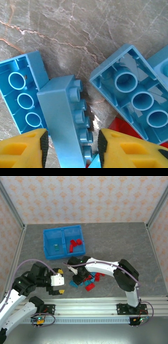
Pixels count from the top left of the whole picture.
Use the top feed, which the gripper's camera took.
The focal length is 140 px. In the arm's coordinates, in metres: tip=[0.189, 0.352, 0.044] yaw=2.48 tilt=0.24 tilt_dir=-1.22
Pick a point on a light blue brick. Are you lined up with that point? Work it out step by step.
Light blue brick: at (60, 115)
Going straight down, the gripper lands at: (73, 134)
Error right in the image ≈ -0.007 m
Error up in the image ≈ 0.017 m
Image right, in the arm's axes = (cos(yaw), sin(yaw)) = (cos(2.48), sin(2.48)) = (-0.789, 0.614)
Image up, in the arm's axes = (-sin(yaw), cos(yaw)) = (-0.614, -0.789)
Move = error right · image right + error up · image up = -0.007 · (-0.789, 0.614) + 0.017 · (-0.614, -0.789) = (-0.005, -0.018) m
Goal = tip + move = (0.189, 0.352) + (-0.005, -0.018) = (0.184, 0.334) m
Distance to move = √((-0.005)² + (-0.018)²) = 0.019 m
Lined up (within 0.02 m)? 0.019 < 0.02, so yes
